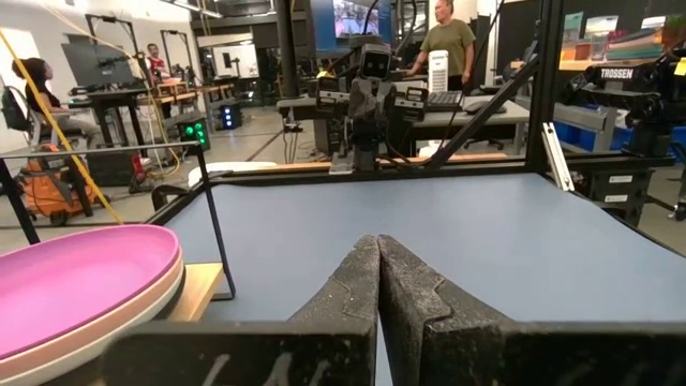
The spot at (440, 64) has a depth from the camera of 3.38 meters.
Of the spot at (602, 218) and the spot at (597, 49), the camera is closer to the spot at (602, 218).
The camera's distance to the spot at (270, 83) comes out to 4.92 meters.
The range from the camera to the spot at (97, 213) is 3.14 meters.
Looking through the camera, the spot at (313, 353) is about 0.03 meters away.
